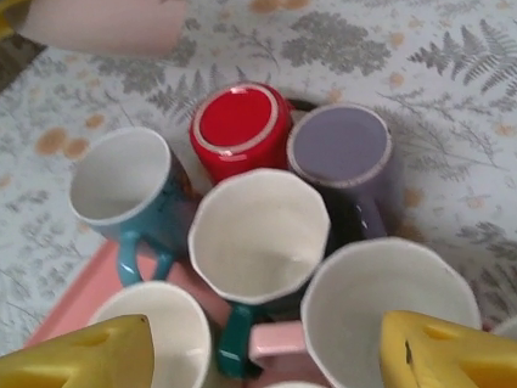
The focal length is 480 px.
If a banner gradually covered the image from the top down, which of the pink mug seen at (119, 5) or the teal mug seen at (260, 226) would be hidden first?
=> The pink mug
As the camera sees it, on which side, right or left, is the pink mug seen at (119, 5) free to be touched without a sideways swipe also catching the teal mug seen at (260, 226)?
=> Left
Copying the photo's arrangement of the teal mug seen at (260, 226) and the pink mug seen at (119, 5) onto a shelf, which side would the pink mug seen at (119, 5) occupy, right or left?
=> Left
